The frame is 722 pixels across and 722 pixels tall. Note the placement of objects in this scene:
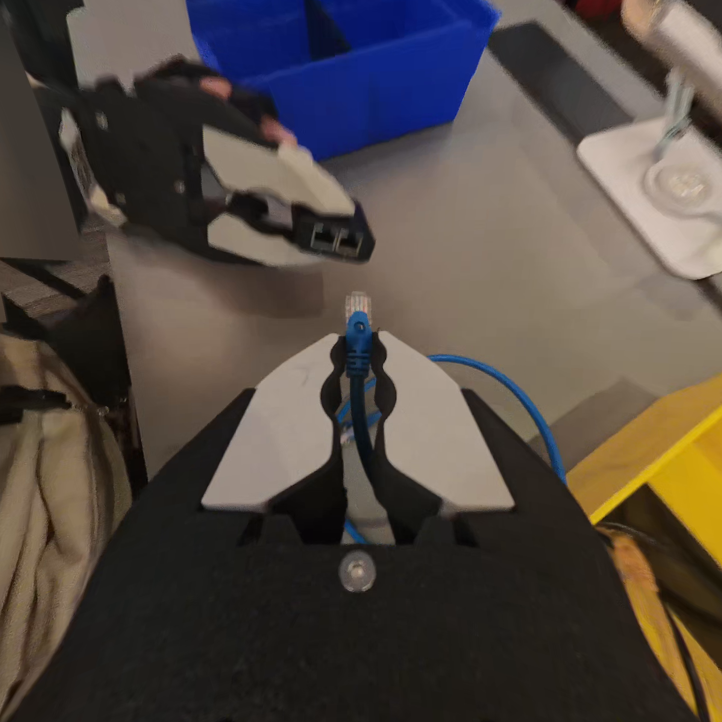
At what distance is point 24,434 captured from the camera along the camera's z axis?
27.1cm

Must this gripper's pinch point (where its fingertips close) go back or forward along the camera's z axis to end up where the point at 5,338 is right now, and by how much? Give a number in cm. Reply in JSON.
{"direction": "forward", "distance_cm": 15.8}

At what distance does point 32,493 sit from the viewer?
26.3 cm

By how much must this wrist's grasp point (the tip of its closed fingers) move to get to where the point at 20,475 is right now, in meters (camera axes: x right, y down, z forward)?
(-0.289, 0.107, 0.114)

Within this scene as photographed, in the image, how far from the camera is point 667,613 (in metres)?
0.230

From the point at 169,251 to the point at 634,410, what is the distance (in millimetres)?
499

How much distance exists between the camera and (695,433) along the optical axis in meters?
0.179

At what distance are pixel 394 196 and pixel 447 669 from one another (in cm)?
40.6

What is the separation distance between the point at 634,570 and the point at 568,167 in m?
0.441

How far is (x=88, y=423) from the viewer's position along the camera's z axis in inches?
12.43

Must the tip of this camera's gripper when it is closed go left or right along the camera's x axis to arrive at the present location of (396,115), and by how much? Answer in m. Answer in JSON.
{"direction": "right", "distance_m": 0.044}

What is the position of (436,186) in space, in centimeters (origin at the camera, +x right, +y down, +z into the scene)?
(9.3, -21.5, 37.3)

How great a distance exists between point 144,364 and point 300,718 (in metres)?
0.323

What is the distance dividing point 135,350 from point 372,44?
542 mm

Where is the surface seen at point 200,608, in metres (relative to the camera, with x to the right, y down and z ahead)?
(-0.024, 0.037, 0.045)

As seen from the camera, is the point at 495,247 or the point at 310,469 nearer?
the point at 310,469

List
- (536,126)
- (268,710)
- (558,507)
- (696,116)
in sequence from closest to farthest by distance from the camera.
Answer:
(268,710), (558,507), (536,126), (696,116)

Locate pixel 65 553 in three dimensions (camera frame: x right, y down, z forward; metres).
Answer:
(-0.253, 0.165, 0.260)

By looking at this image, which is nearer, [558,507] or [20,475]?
[558,507]

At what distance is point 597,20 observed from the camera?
1715 mm

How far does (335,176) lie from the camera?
0.374 metres

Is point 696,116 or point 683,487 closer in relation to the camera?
point 683,487

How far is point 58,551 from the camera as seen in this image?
26.1 centimetres

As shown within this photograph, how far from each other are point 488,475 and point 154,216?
0.240m

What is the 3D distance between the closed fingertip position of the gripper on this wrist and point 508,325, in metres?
0.230

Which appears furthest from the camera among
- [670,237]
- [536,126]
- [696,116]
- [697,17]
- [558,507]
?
[696,116]

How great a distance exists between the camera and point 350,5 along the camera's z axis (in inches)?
16.01
